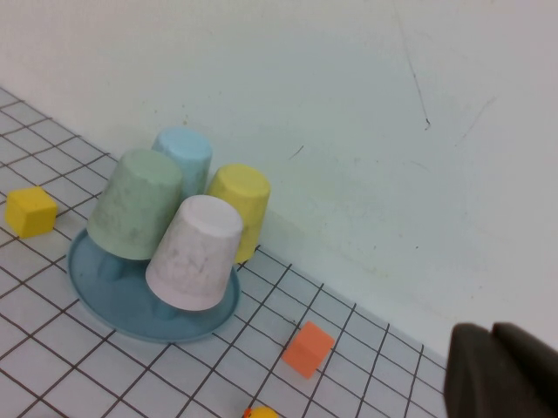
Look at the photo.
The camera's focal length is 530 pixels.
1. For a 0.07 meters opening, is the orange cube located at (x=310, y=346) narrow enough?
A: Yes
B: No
A
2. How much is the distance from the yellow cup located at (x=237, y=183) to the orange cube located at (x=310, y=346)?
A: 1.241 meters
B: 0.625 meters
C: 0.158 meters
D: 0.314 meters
C
